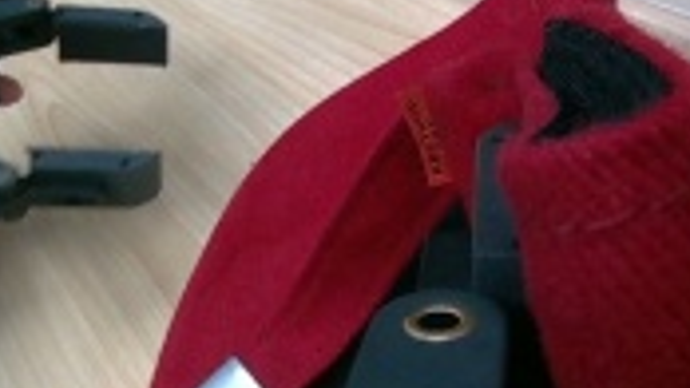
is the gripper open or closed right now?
The gripper is open, with a gap between its two dark fingers.
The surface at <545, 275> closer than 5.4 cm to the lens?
no
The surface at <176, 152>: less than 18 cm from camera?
no
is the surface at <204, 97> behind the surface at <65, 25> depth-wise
yes
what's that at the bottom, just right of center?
dark rounded tab with a brass-colored eyelet
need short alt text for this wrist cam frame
Gripper beside red fabric items on a light wood surface
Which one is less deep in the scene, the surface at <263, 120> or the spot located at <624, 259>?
The spot located at <624, 259> sits closer.
